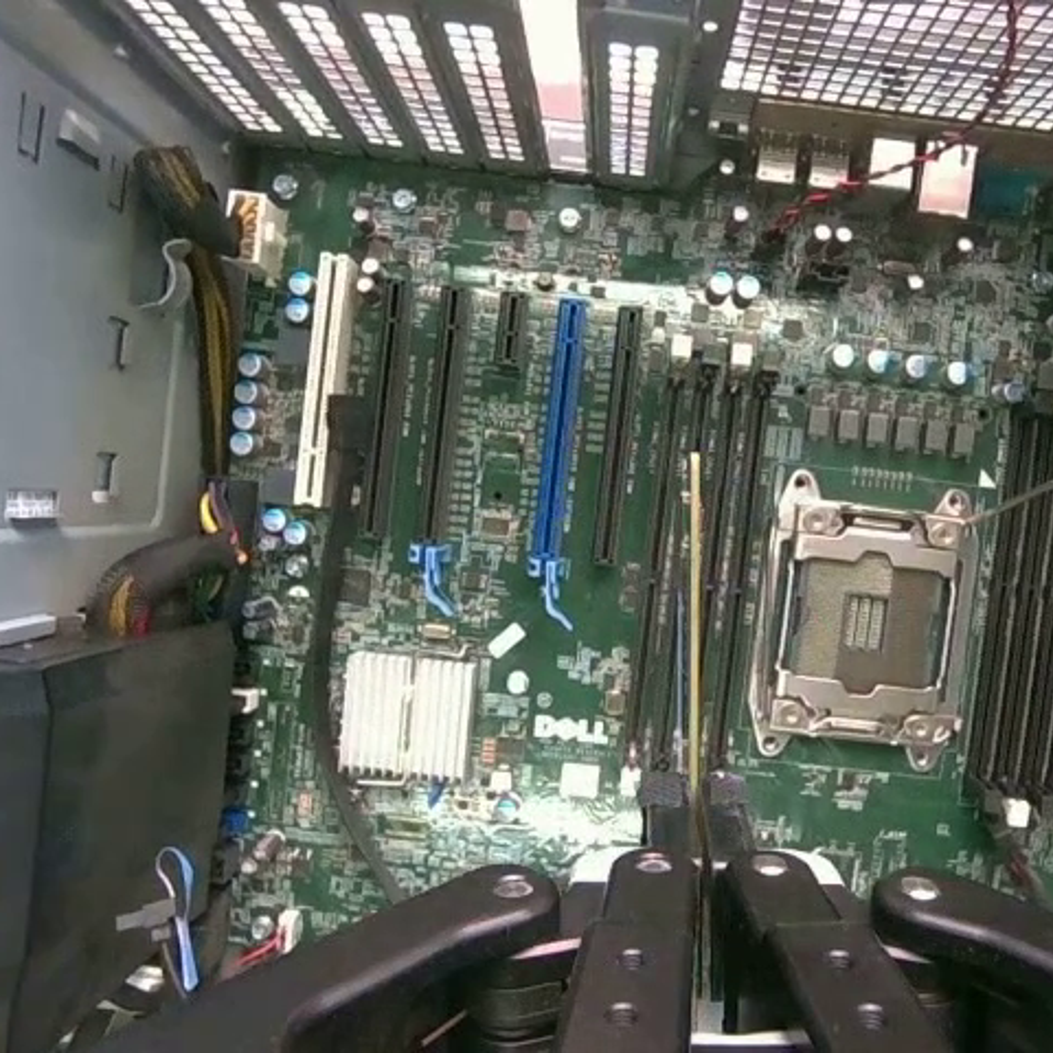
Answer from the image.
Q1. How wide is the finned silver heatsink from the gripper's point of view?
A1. 4.5 centimetres

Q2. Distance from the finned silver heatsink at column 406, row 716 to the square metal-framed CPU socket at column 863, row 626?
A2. 16.4 centimetres

